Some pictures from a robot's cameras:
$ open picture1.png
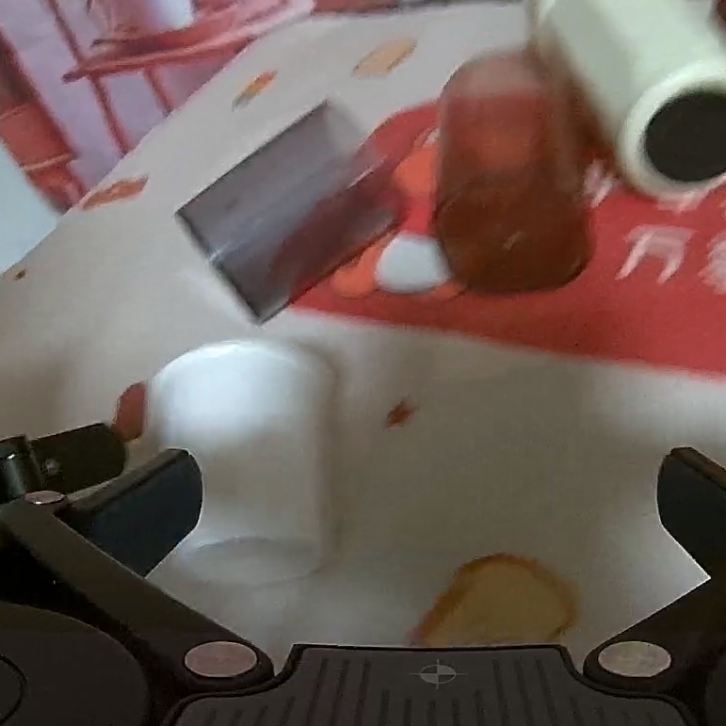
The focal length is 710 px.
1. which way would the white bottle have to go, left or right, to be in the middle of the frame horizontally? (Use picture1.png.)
left
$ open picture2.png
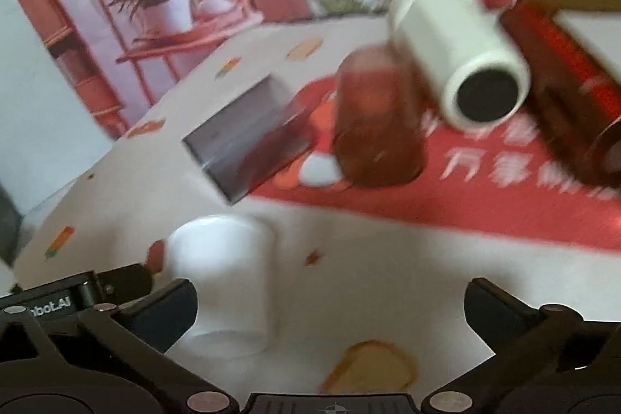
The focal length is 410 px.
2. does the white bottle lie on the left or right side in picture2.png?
right
